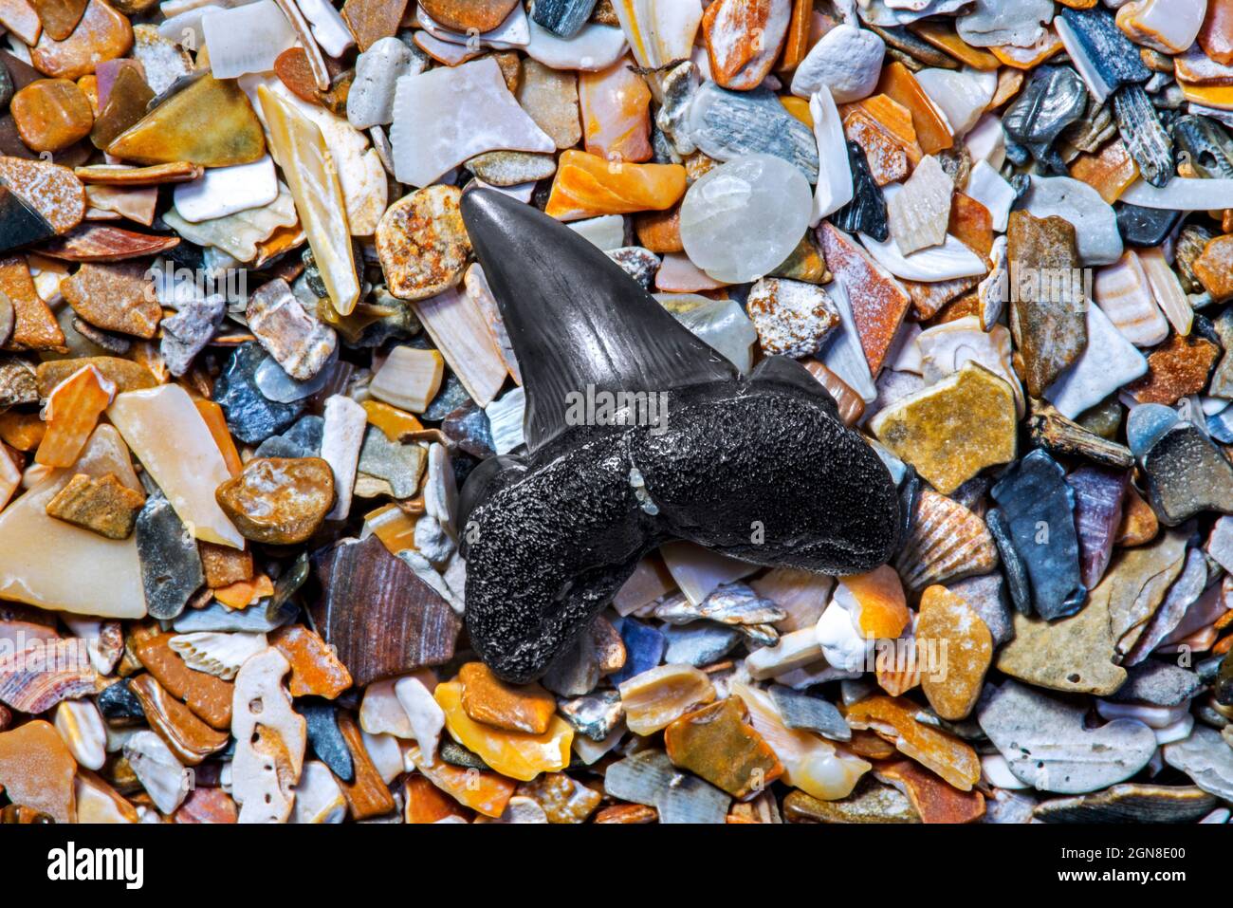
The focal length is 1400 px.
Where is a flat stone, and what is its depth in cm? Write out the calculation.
Position in the image: (1095, 624)
Edge pixels: (1028, 681), (1184, 547)
Size in pixels = sqrt((1184 - 1028)**2 + (681 - 547)**2) = 206 px
Real size ~ 1.1 cm
Depth = focal length * real size / size in pixels = 1400 * 1.1 / 206 = 7.5 cm
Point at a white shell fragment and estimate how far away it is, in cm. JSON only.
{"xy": [266, 740], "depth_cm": 7.8}
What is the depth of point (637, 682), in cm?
7.6
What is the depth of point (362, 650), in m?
0.08
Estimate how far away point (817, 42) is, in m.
0.07
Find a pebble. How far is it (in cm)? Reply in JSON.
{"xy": [1061, 742], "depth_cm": 7.6}
